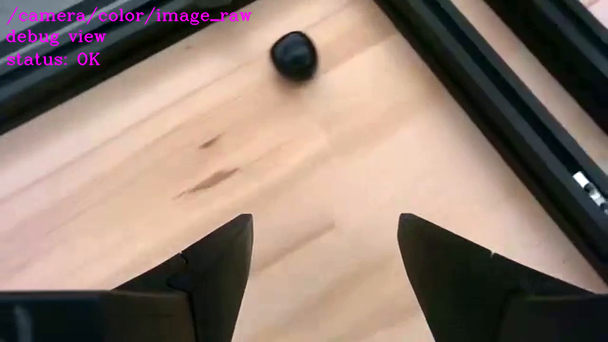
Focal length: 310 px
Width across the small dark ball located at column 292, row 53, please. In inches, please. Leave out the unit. 0.9
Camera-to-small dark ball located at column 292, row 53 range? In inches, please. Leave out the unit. 6.4
